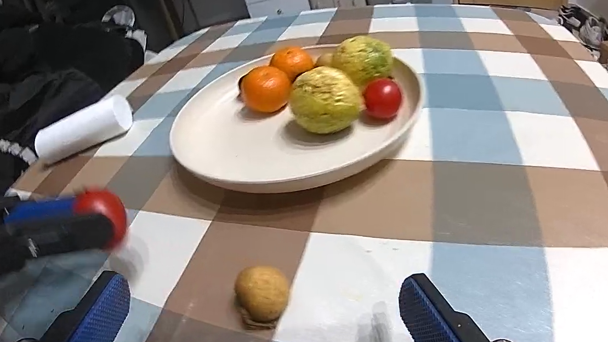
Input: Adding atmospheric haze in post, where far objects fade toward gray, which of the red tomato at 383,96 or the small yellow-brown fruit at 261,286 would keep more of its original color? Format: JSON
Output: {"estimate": "the small yellow-brown fruit"}
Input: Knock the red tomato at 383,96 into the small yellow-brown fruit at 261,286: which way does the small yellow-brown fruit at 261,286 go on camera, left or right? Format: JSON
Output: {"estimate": "left"}
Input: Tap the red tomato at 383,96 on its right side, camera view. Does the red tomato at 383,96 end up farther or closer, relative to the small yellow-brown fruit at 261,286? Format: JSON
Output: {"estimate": "closer"}
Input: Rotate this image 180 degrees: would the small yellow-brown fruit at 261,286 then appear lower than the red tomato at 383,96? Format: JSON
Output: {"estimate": "no"}
